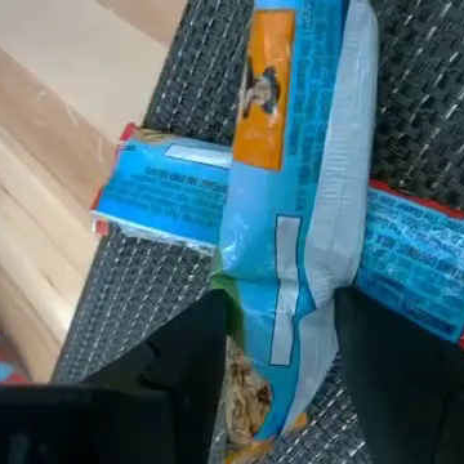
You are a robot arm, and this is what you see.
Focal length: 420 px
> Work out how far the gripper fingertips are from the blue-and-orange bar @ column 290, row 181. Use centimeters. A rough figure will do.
4cm.
